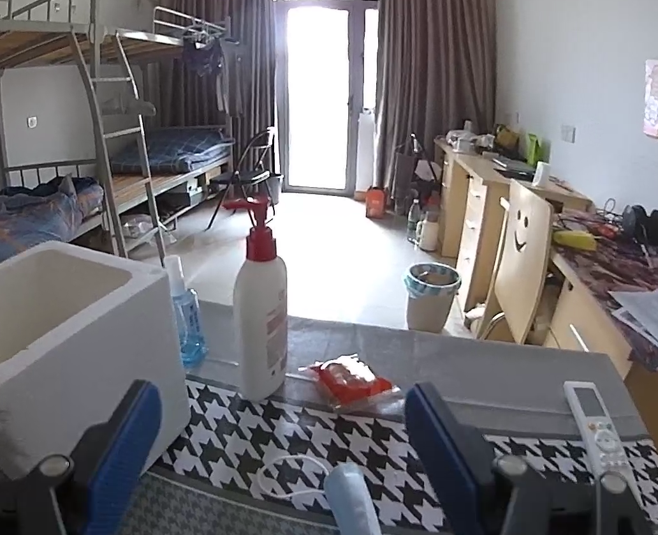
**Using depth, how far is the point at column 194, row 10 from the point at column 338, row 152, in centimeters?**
roughly 216.3 cm

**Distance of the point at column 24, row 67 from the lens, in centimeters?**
roughly 189.7 cm

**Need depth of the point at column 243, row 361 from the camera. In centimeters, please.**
roughly 35.6 cm

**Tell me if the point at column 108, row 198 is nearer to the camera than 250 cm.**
yes

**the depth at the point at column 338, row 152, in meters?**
roughly 3.867 m

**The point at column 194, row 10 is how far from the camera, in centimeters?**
roughly 323.1 cm

